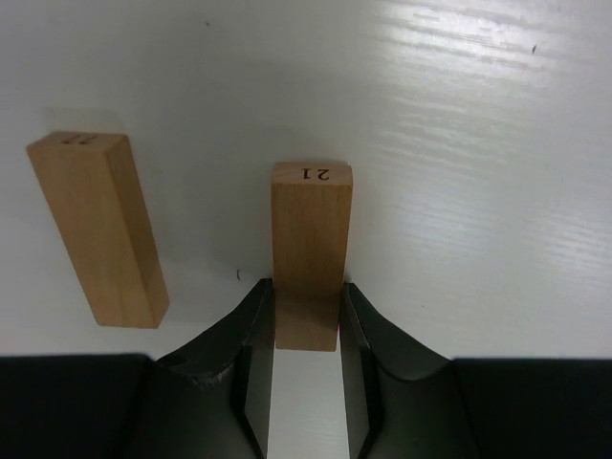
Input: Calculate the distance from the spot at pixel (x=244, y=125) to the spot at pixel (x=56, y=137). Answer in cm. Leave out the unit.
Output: 5.8
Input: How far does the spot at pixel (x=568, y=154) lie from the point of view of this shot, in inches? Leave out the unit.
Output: 4.6
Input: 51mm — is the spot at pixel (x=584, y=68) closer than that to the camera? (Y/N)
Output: N
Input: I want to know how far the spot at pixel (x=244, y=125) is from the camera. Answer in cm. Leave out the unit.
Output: 11.6
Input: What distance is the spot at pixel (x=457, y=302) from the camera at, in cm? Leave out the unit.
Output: 15.3
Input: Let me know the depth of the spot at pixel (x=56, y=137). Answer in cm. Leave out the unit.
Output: 11.5
